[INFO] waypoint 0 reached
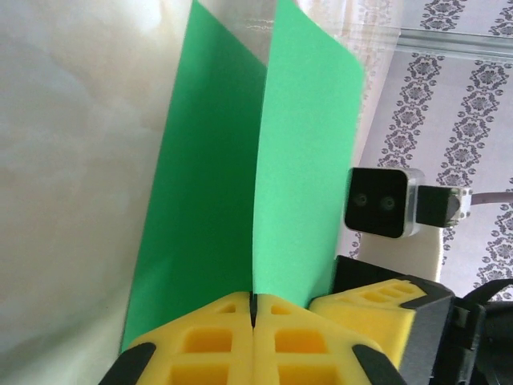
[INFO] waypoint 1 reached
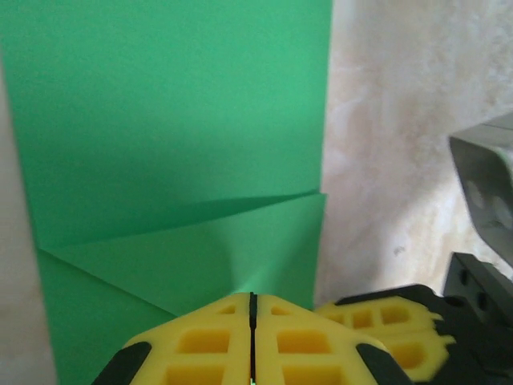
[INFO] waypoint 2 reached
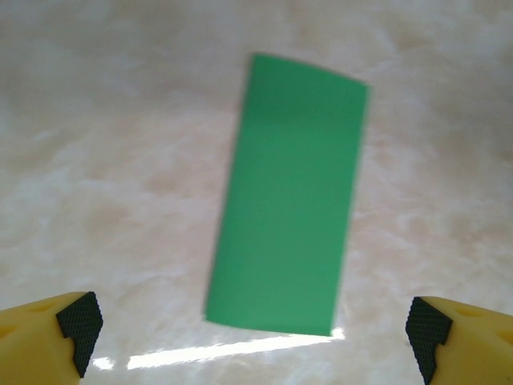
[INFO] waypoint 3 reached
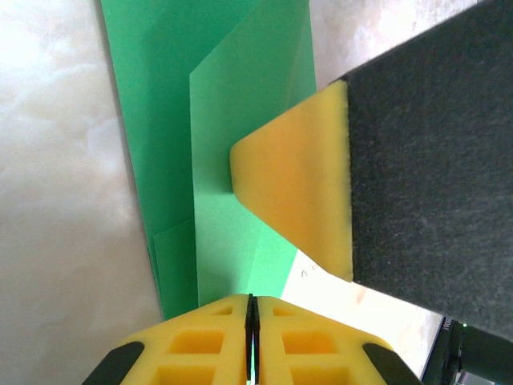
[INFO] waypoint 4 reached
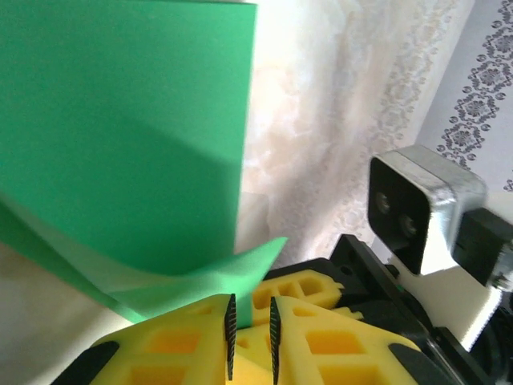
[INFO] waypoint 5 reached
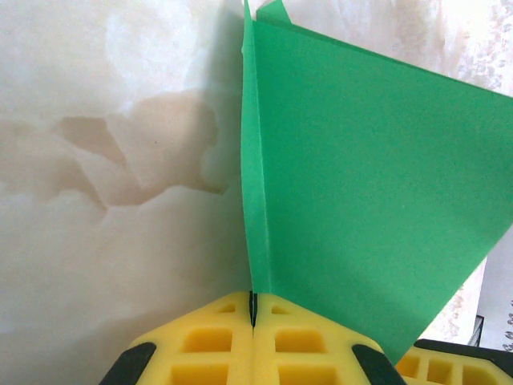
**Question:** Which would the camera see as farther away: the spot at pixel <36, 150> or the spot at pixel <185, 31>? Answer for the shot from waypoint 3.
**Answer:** spot at pixel <185, 31>

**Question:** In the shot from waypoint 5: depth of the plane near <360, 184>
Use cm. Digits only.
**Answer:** 9.2

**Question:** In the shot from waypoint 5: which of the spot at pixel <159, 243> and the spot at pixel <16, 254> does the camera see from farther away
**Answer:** spot at pixel <159, 243>

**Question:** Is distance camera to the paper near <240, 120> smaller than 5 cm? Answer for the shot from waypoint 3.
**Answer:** Nope

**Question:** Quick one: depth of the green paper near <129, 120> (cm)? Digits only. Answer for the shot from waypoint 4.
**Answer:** 6.7

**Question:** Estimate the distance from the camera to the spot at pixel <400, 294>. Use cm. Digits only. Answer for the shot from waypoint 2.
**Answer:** 26.2

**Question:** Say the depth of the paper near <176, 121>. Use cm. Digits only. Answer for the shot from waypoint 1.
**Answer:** 8.4

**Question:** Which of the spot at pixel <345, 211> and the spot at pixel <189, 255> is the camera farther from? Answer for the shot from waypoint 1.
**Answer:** spot at pixel <345, 211>

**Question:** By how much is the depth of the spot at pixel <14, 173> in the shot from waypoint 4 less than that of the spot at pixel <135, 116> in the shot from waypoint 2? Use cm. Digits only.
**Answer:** 15.5

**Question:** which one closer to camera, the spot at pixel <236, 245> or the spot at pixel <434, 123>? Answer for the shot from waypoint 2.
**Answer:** spot at pixel <236, 245>

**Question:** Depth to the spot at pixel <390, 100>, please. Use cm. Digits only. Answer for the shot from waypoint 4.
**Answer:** 27.7

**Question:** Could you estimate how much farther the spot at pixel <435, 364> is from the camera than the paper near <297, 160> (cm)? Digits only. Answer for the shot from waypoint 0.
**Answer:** 4.4

